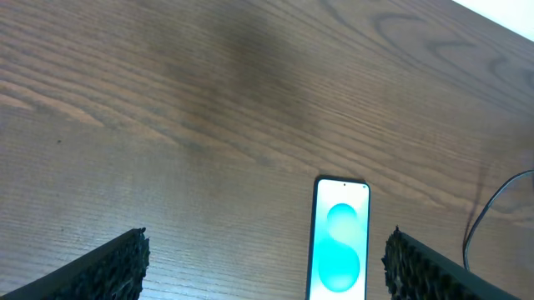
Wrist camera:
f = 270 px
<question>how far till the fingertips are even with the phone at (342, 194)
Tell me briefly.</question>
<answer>Close to 0.202 m.</answer>
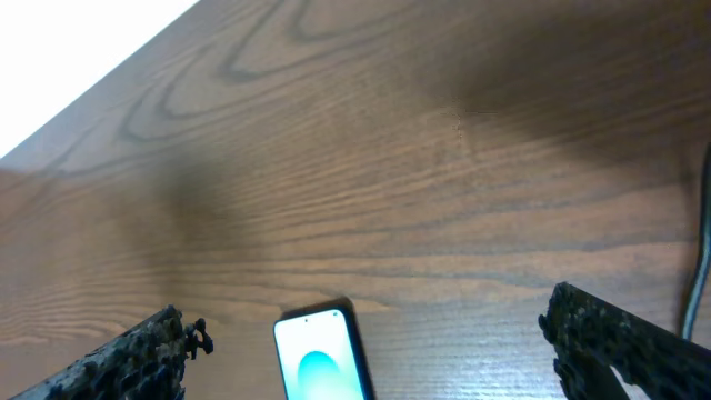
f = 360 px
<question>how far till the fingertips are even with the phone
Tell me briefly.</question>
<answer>Close to 0.132 m.</answer>
